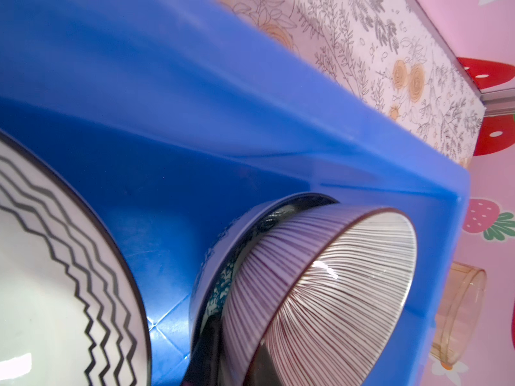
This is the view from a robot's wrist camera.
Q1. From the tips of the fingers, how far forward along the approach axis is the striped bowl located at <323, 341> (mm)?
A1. 16 millimeters

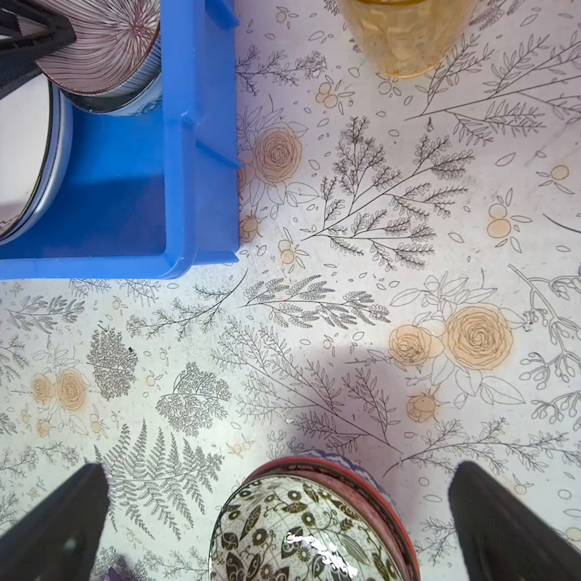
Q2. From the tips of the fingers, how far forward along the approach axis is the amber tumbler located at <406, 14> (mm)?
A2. 130 millimeters

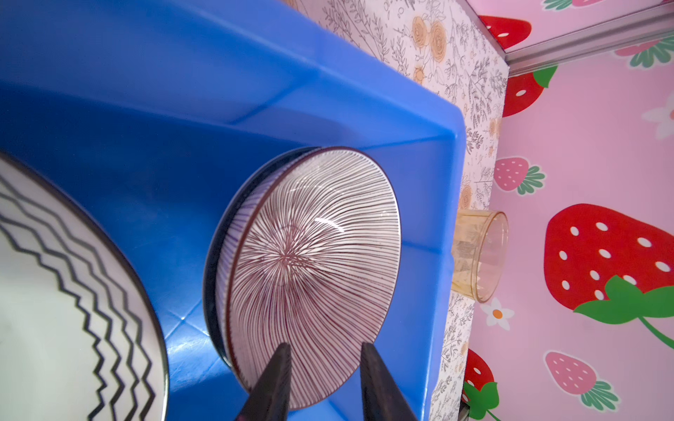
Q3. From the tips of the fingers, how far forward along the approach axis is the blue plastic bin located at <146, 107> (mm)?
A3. 60 millimeters

